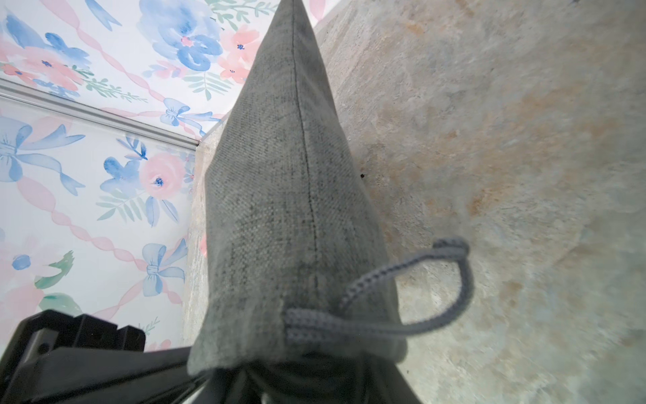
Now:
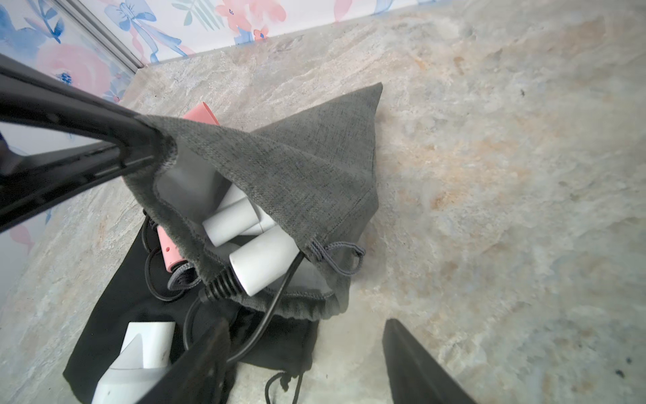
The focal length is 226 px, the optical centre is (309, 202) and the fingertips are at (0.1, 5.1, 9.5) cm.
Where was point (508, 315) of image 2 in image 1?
[617, 350]
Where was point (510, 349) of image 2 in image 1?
[630, 399]
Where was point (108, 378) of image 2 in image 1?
out of view
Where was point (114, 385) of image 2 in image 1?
out of view
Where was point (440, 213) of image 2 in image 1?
[483, 219]
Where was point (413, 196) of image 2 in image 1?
[444, 204]
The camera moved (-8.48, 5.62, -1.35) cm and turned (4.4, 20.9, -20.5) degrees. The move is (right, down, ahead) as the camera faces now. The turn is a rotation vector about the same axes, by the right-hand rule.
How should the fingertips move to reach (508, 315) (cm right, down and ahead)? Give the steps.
Match in image 1: (617, 350)
Lens distortion: small
Corrected for the turn = (617, 350) rotated by (-4.4, -20.9, 20.5) degrees = (415, 394)
Disparity in x = 415 − 508 = -93 px
Pixels from centre = 415 − 309 = 106 px
Depth = (focal length × move right − pixels from centre × move ahead) ÷ disparity = (226 × (-8.48) − 106 × (-1.35)) ÷ (-93) = (-1916.48 − (-143.1)) ÷ (-93) = -1773.38 ÷ (-93) = 19.1 cm
Right of the camera ≈ 16.9 cm
Down from the camera ≈ 8.9 cm
Offset = (right, down, depth) − fingertips = (16.9, 8.9, 19.1) − (0.1, 5.1, 9.5) = (16.8, 3.8, 9.6) cm
Between the fingers? no
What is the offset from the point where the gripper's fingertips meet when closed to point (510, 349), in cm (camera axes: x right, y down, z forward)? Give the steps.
Match in image 1: (630, 399)
Lens distortion: small, but non-square pixels can throw off triangulation
Estimated depth ≈ 18.5 cm
Right of the camera ≈ 16.5 cm
Down from the camera ≈ 11.2 cm
Offset = (right, down, depth) − fingertips = (16.5, 11.2, 18.5) − (0.1, 5.1, 9.5) = (16.4, 6.1, 9.0) cm
Between the fingers? no
